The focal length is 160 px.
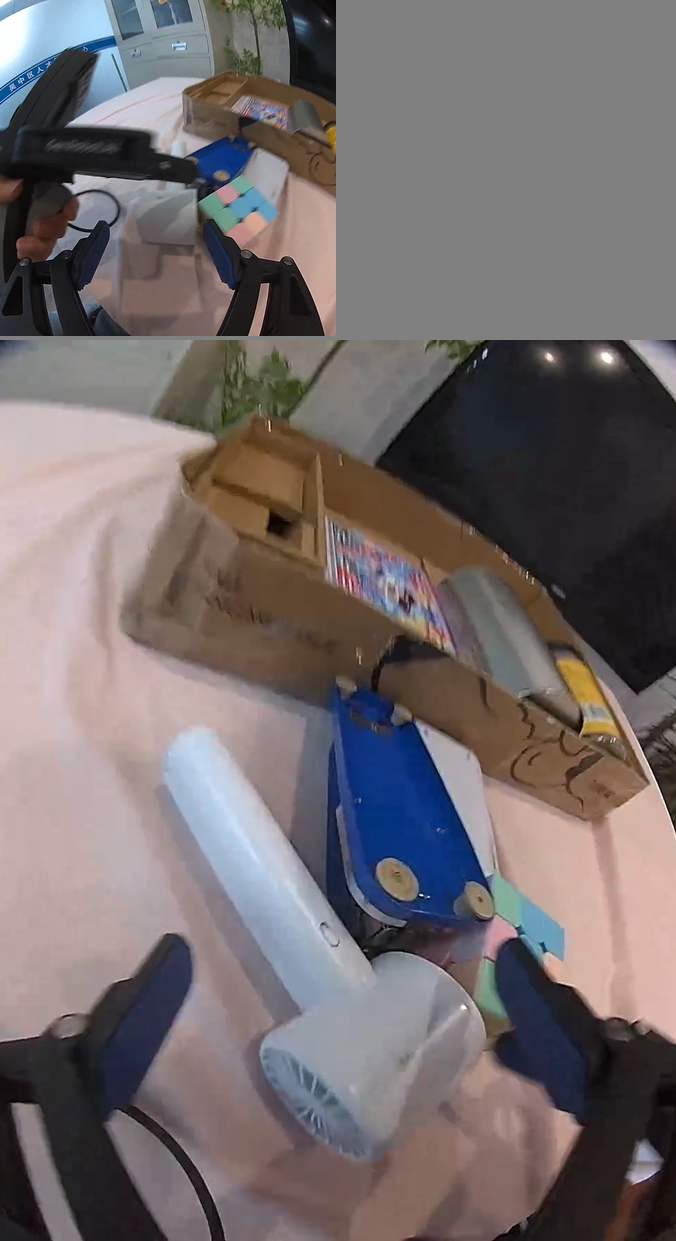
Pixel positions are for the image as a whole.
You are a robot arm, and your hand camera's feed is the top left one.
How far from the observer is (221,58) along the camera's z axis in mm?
704

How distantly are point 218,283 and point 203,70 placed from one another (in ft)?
2.991

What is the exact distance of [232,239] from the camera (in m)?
0.083

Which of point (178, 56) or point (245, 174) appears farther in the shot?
point (178, 56)

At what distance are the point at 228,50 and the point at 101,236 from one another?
1086 millimetres

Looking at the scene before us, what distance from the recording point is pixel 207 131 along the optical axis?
0.855 feet

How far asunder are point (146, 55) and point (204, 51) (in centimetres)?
43.0

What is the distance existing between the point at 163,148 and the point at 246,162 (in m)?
0.126

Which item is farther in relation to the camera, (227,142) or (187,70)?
(187,70)

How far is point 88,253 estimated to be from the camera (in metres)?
0.066

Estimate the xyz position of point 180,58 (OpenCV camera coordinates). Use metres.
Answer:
(0.085, -0.639, 0.767)

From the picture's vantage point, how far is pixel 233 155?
0.206m

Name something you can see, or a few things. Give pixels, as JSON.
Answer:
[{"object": "pastel cube", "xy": [238, 209]}]

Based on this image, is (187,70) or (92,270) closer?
(92,270)

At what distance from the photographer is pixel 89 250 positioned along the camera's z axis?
0.069 metres

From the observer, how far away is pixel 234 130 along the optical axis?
0.754 feet

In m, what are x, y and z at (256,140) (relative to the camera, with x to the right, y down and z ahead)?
(0.133, -0.043, 0.212)

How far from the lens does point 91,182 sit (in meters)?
0.228
